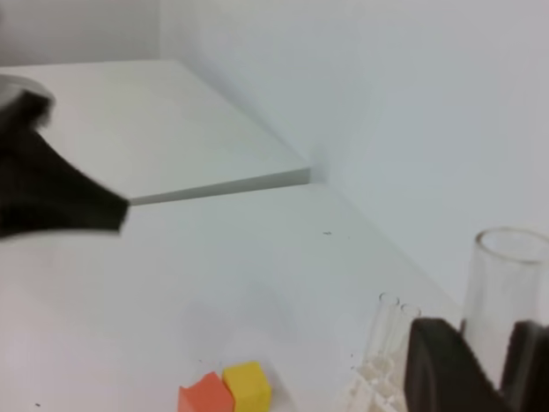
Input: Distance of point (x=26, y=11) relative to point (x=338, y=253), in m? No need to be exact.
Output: 1.02 m
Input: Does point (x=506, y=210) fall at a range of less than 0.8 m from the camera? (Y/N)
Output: Y
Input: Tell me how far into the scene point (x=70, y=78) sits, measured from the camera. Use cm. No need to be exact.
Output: 119 cm from the camera.
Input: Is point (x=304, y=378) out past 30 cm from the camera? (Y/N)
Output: Y
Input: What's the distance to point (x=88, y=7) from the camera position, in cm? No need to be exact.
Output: I'd estimate 134 cm.
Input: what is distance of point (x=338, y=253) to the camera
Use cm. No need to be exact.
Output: I'd estimate 74 cm.
